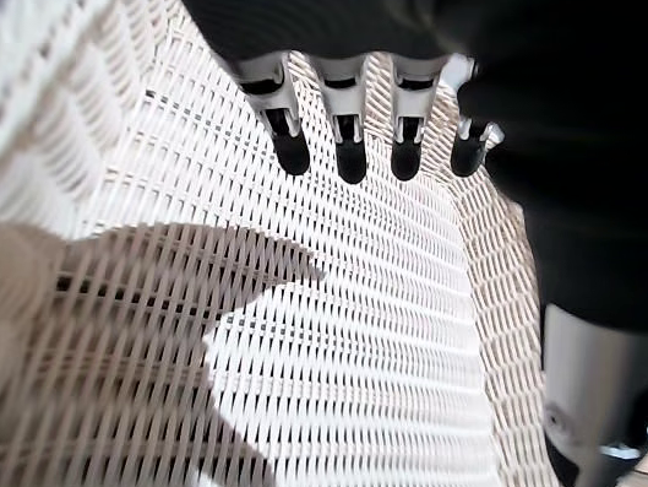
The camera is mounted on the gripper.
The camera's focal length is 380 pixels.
- Quick one: depth of pixel (153,387)? Measure in cm. Reply in plain English.
- That's 15 centimetres.
- Quick one: depth of pixel (0,9)? Measure in cm. Reply in plain English.
- That's 10 centimetres.
- Quick one: depth of pixel (396,450)? Measure in cm. Reply in plain English.
- That's 20 centimetres.
- Quick one: depth of pixel (458,348)? Measure in cm. Reply in plain English.
- That's 27 centimetres.
- Quick one: depth of pixel (647,366)? Measure in cm. Reply in plain English.
- That's 6 centimetres.
- Quick one: depth of pixel (90,75)? Measure in cm. Reply in plain English.
- That's 15 centimetres.
